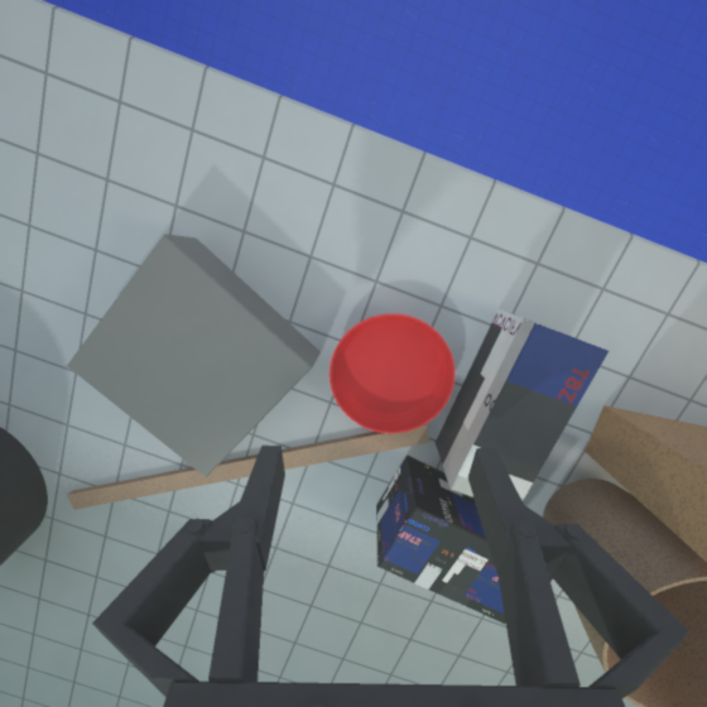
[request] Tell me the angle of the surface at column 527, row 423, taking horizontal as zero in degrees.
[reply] Approx. 0 degrees.
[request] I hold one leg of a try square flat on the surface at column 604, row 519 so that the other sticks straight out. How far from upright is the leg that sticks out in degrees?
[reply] Approx. 81 degrees.
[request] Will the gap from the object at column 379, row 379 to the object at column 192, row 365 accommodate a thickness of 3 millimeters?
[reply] Yep.
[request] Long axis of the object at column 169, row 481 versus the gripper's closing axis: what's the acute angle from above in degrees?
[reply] Approx. 14 degrees.
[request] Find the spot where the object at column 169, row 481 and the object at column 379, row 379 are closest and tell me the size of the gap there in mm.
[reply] Approx. 5 millimeters.
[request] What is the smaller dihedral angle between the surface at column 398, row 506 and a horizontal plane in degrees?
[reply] Approx. 90 degrees.
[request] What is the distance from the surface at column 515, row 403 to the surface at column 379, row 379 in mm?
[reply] Approx. 76 millimeters.
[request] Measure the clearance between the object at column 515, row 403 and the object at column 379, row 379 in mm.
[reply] Approx. 9 millimeters.
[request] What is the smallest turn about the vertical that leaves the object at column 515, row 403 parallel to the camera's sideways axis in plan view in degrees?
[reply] Approx. 70 degrees.
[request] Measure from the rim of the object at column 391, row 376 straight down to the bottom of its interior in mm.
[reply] Approx. 13 millimeters.
